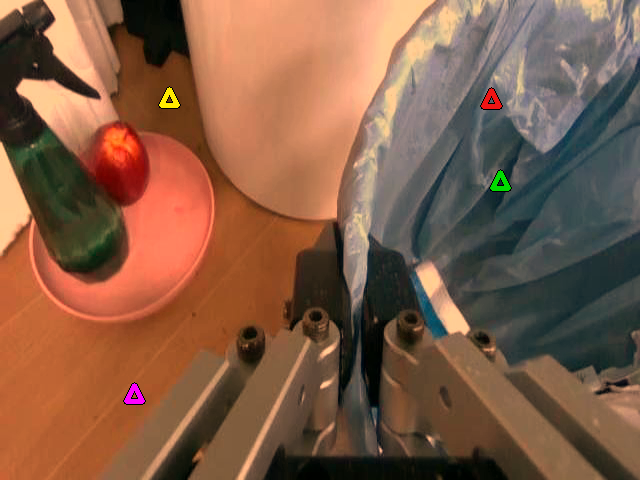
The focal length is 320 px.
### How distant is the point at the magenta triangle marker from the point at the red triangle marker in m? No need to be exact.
0.41 m

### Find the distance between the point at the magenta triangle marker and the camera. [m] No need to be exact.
0.37 m

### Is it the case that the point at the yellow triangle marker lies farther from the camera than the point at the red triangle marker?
yep

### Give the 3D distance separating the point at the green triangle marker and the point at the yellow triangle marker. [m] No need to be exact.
0.51 m

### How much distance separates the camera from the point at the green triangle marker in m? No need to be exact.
0.22 m

